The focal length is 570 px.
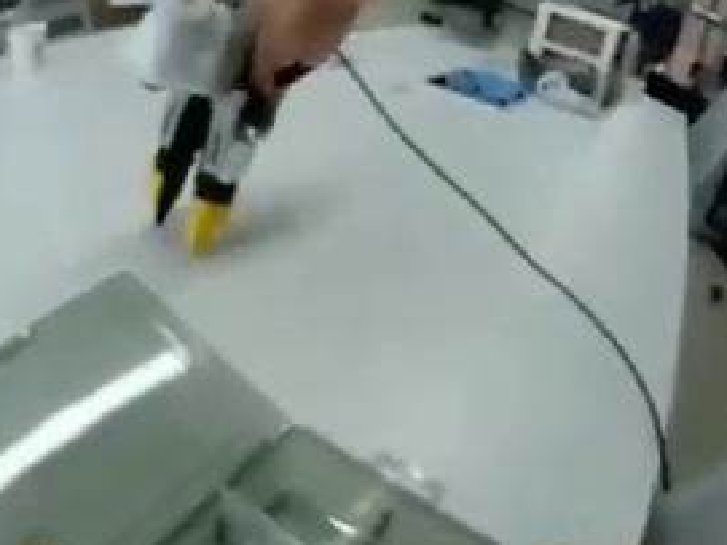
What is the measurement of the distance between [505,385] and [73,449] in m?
0.28

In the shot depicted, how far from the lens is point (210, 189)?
1.346 feet

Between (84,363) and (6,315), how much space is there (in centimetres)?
15.0

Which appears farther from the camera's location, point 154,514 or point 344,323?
point 344,323

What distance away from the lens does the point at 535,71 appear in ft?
3.74

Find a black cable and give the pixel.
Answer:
[516,245]

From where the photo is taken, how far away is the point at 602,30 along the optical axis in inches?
44.31

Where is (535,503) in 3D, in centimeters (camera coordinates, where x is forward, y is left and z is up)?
(29.9, -10.2, -12.9)

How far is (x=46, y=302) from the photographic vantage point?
1.184ft

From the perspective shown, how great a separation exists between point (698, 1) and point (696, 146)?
435.4 centimetres

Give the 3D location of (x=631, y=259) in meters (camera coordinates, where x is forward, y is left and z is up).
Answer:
(0.577, -0.294, 0.019)

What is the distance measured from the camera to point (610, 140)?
0.96 meters

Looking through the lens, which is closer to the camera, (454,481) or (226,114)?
(454,481)

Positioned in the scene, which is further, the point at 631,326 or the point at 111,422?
the point at 631,326

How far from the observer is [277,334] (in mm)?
379

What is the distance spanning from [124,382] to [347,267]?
24.0 cm

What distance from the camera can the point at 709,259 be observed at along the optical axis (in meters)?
2.48

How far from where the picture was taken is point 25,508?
0.19 meters
